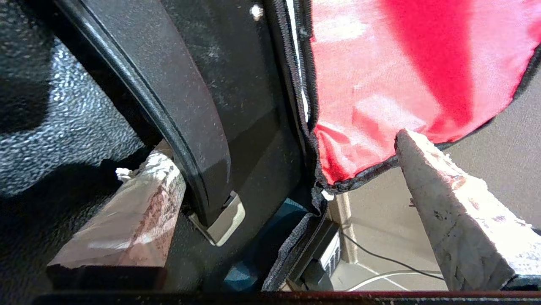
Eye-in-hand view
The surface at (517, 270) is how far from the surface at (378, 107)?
Approx. 0.151 m
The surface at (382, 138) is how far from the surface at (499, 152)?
Approx. 0.181 m
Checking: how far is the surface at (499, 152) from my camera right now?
Approx. 0.291 m
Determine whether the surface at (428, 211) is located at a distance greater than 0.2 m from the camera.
No
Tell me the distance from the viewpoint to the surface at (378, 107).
Approx. 0.200 m
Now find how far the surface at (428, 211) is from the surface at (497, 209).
Approx. 0.021 m
